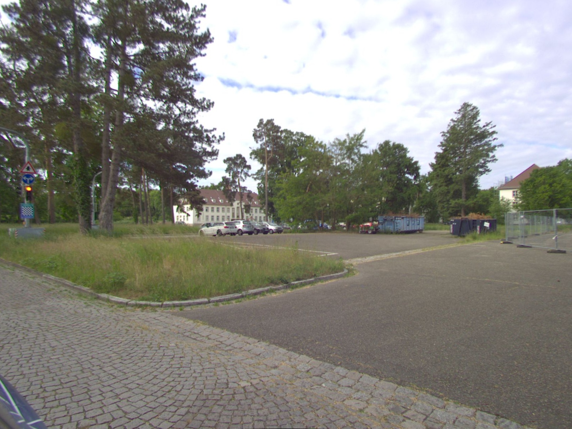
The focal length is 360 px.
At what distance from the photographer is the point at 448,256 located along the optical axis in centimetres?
1475

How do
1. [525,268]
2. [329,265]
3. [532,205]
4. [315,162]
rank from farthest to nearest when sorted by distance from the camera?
[532,205] → [315,162] → [525,268] → [329,265]

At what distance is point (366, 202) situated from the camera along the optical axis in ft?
124

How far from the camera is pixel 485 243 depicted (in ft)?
75.0

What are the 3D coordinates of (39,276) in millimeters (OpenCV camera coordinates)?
(-7209, 1750, 10491)

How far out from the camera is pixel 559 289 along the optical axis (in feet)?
25.4

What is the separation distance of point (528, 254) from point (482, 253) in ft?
5.86

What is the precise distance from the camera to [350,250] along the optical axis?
17.8m

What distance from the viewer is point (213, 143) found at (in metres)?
26.0

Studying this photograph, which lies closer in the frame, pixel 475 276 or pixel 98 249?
pixel 475 276

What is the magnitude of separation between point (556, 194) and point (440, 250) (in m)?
61.7

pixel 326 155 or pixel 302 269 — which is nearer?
pixel 302 269

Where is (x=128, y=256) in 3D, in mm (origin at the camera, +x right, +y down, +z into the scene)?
(-4173, 1070, 9475)

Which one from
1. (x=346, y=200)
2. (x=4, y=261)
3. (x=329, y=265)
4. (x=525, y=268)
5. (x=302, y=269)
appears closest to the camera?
(x=302, y=269)

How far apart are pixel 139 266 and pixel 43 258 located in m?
5.05

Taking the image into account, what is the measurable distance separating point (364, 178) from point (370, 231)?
5.19 meters

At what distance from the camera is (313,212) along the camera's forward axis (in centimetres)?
3647

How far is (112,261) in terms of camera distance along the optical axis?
9.71 metres

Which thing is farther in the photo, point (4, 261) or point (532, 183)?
point (532, 183)

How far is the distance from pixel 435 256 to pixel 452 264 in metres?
2.83

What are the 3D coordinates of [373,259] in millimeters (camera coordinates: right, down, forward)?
(3592, 1804, 14646)

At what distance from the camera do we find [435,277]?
925 centimetres

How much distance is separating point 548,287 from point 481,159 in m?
82.1
